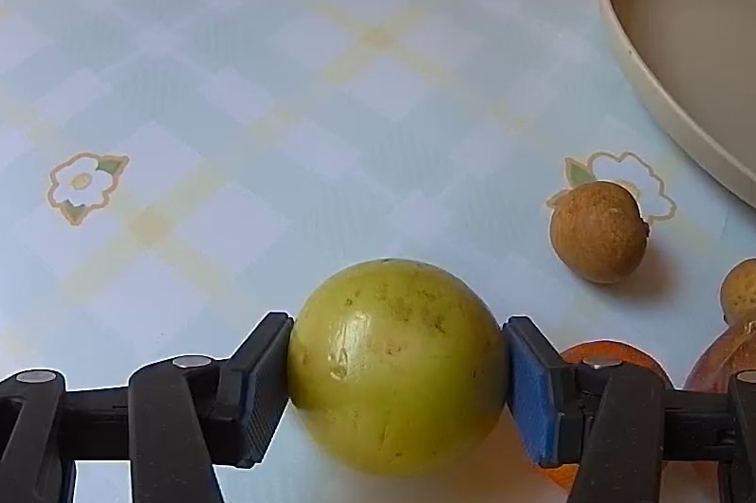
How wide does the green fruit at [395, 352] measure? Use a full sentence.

The green fruit at [395, 352] has a width of 0.042 metres.

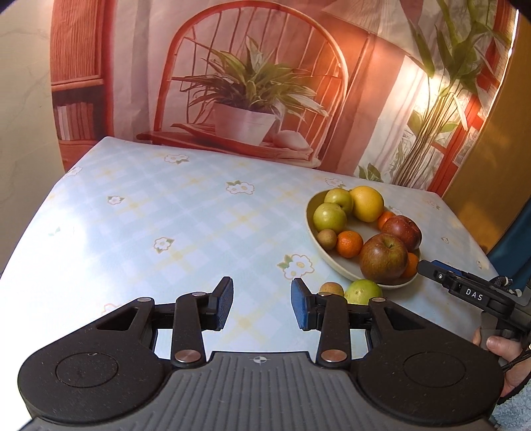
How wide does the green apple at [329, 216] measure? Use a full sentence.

The green apple at [329, 216] has a width of 0.047 metres.

